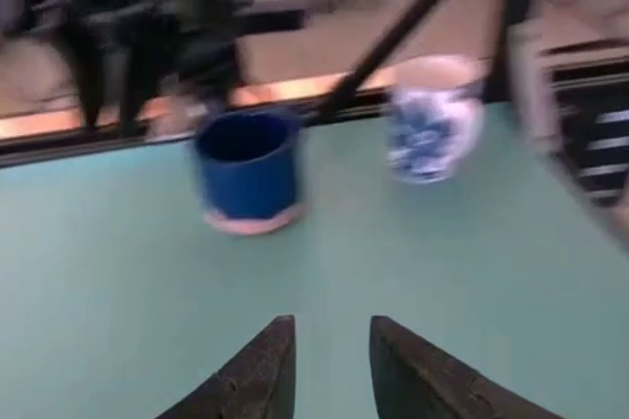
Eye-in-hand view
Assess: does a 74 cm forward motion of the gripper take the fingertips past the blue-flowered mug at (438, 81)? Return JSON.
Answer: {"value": true}
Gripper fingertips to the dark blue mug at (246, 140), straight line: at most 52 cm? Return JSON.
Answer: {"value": true}
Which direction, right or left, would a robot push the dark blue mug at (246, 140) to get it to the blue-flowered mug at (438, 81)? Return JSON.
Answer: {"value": "right"}
